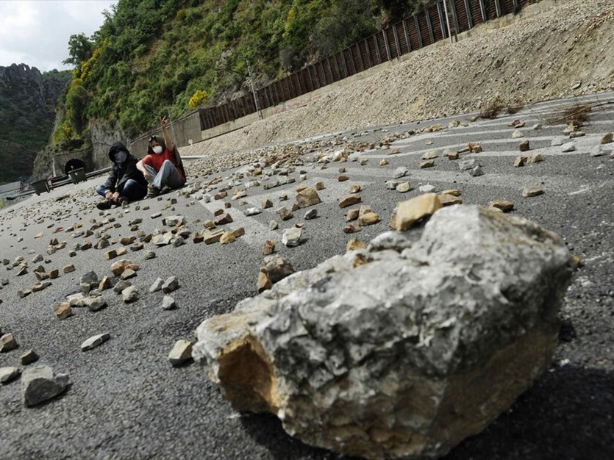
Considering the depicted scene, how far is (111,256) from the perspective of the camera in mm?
4298

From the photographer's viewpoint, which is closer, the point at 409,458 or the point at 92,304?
the point at 409,458

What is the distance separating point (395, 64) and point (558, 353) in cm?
2242

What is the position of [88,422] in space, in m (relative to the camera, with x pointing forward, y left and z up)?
(1.64, 0.81, -0.71)

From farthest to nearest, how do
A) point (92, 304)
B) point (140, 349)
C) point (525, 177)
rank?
point (525, 177) → point (92, 304) → point (140, 349)

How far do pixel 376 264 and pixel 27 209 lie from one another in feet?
62.8

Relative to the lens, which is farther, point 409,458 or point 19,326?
point 19,326

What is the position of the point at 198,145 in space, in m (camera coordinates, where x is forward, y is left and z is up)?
(37.35, 9.07, 7.12)

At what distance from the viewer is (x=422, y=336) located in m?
1.01

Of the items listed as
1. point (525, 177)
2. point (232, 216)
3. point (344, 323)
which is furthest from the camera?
point (232, 216)

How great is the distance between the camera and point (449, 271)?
3.47 ft

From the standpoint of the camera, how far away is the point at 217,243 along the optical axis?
3.83 m

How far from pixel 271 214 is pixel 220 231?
710 mm

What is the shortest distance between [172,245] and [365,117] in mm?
14388

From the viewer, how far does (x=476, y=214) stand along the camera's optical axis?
1.19 metres

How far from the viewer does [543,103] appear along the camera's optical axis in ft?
28.7

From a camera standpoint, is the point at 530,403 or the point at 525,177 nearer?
the point at 530,403

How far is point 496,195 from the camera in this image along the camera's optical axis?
3.22 metres

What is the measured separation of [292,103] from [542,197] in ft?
98.5

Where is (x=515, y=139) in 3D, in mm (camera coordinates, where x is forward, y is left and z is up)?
(5065, -2376, 1033)

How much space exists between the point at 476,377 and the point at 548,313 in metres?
0.27

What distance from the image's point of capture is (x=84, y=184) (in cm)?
2712

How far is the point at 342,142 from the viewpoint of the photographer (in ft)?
34.2
